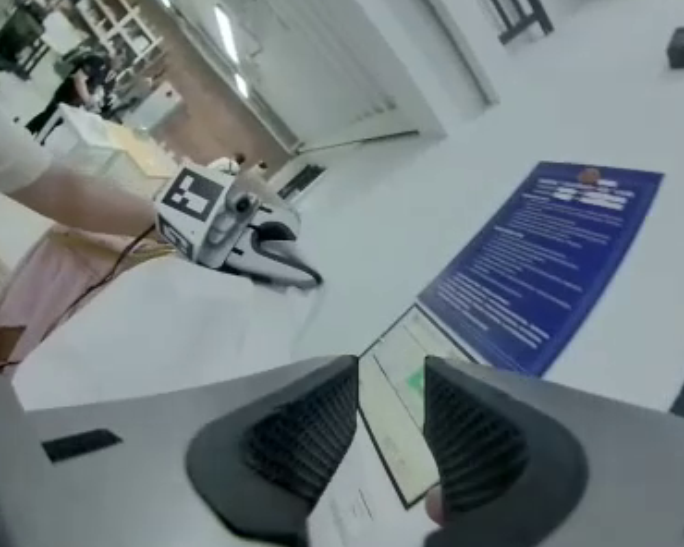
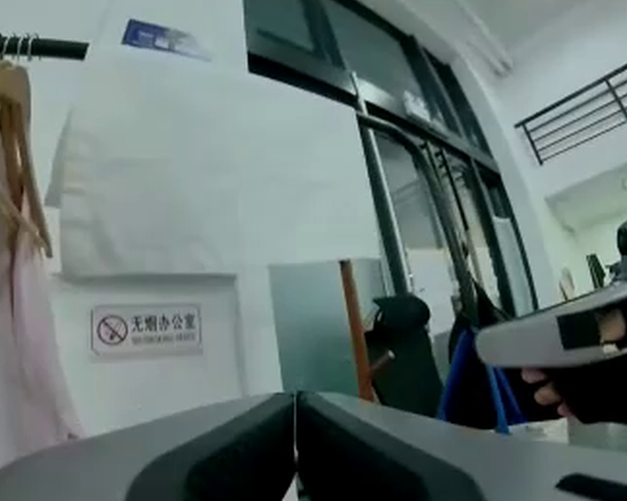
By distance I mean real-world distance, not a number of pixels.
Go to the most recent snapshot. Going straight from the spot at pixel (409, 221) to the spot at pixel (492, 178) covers 1831 millimeters.
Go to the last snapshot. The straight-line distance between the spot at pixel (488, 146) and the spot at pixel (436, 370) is 3152 millimeters.
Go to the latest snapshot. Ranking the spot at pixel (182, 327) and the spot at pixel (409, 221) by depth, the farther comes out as the spot at pixel (409, 221).
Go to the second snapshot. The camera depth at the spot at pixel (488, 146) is 3252 millimeters.
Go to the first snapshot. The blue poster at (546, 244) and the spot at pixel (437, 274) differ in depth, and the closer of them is the blue poster at (546, 244).
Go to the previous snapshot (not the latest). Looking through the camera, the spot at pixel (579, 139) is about 487 millimeters away.
